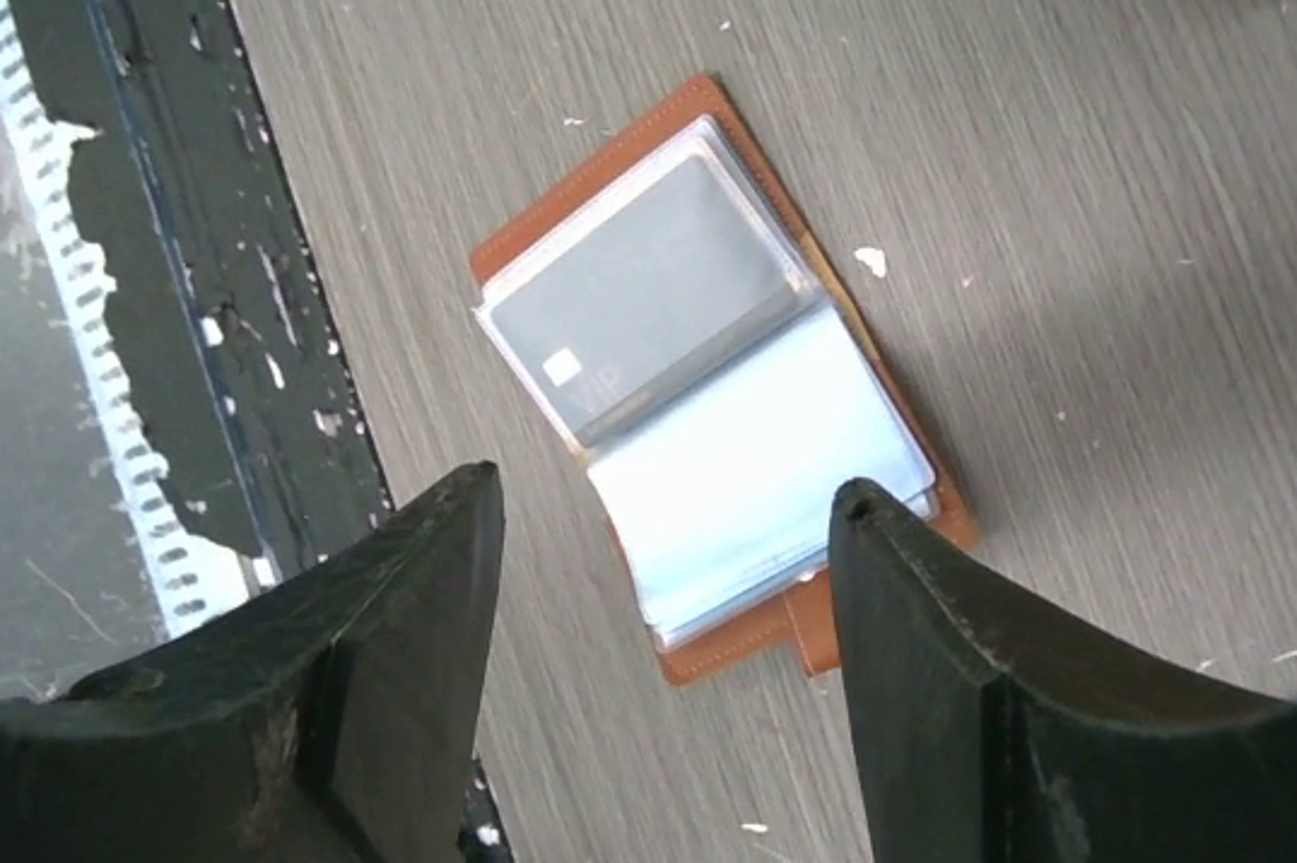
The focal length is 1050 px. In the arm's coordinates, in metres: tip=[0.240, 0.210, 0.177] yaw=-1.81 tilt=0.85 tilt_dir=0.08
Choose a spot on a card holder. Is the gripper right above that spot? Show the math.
Card holder: at (789, 618)
Going straight down, the gripper lands at: (851, 396)
Offset right in the picture: about -0.016 m
Offset up in the picture: about -0.062 m
Picture right, in the arm's axes = (cos(yaw), sin(yaw)) = (cos(-1.81), sin(-1.81)) = (-0.237, -0.972)
Picture up, in the arm's axes = (-sin(yaw), cos(yaw)) = (0.972, -0.237)
Move = offset right * picture right + offset up * picture up = -0.016 * (-0.237, -0.972) + (-0.062) * (0.972, -0.237) = (-0.056, 0.030) m
New position = tip + move = (0.240, 0.210) + (-0.056, 0.030) = (0.184, 0.240) m
Length of the move = sqrt((-0.056)^2 + 0.030^2) = 0.064 m
Lined up (within 0.02 m)? 0.064 >= 0.02, so no
